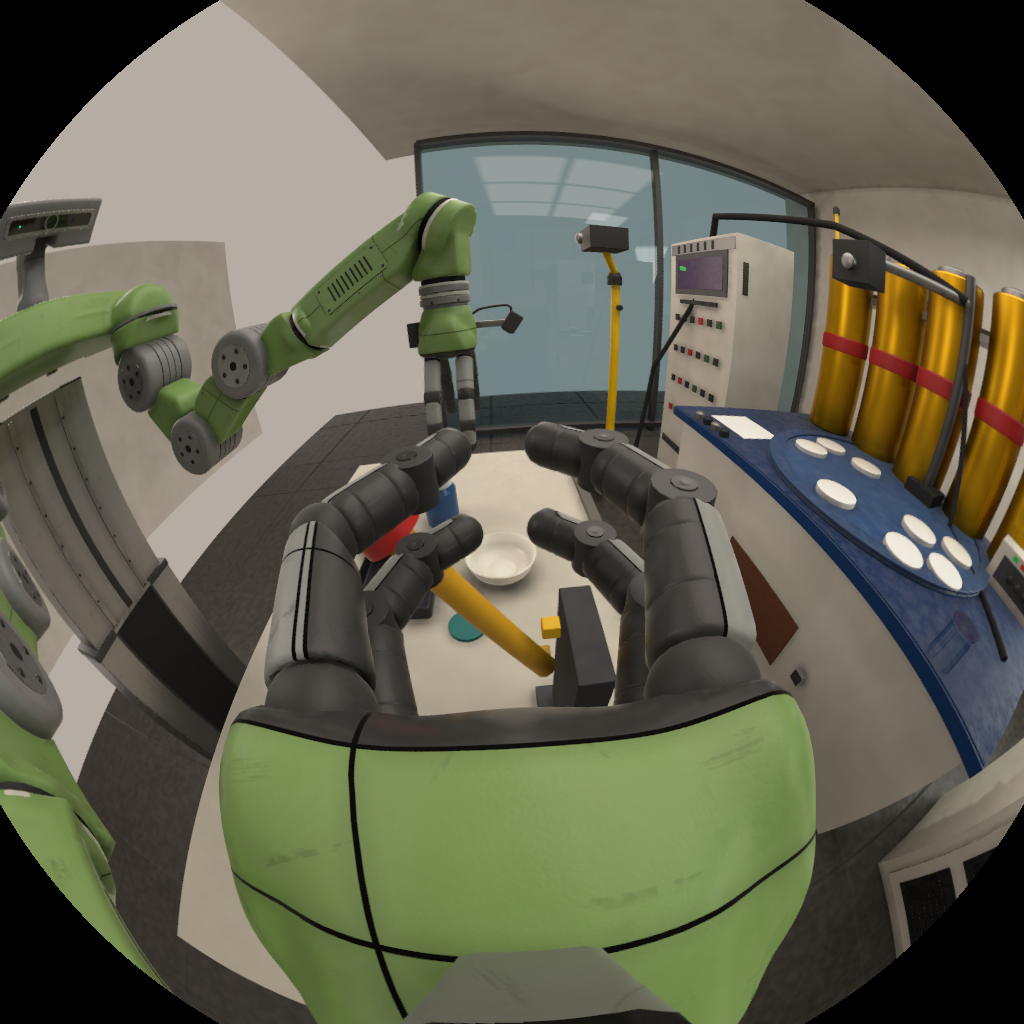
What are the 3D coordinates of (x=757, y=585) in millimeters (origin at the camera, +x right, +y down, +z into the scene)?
(983, 294, 1168)

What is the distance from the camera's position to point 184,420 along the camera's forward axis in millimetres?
358

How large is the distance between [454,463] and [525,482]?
98.3cm

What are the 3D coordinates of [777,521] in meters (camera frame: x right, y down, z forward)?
(0.971, 0.035, 1.048)

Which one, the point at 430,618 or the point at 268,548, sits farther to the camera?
the point at 268,548

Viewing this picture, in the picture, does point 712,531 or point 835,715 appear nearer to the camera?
point 712,531

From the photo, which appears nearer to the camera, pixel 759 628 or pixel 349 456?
pixel 759 628

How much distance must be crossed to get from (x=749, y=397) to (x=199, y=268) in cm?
615.6

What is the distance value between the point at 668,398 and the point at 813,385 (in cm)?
247.2

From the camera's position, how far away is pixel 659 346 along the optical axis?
2971 mm

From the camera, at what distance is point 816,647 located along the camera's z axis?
80.7cm

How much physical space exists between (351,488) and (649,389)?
2.670 meters

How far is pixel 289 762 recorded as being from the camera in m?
0.026

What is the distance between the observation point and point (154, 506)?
8.061ft

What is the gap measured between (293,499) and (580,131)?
4383mm

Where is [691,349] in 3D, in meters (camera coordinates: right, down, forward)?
(1.223, -1.108, 2.035)

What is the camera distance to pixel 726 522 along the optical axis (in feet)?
4.602

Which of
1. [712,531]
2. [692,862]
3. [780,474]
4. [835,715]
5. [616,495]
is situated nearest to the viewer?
[692,862]

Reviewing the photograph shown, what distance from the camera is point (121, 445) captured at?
6.397 feet

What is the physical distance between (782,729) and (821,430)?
2.328 metres

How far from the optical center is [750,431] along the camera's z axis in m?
1.396

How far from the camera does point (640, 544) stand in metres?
2.000

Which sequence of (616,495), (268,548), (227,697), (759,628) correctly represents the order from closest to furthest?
(616,495), (227,697), (759,628), (268,548)
